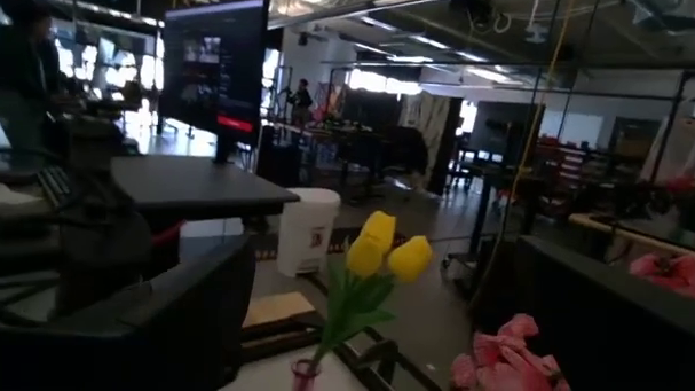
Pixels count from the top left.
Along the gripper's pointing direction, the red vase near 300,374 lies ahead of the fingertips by 22.3 centimetres.
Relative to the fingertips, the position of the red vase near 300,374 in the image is lower.
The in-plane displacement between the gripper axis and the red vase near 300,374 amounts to 7.1 centimetres to the left and 29.2 centimetres down.
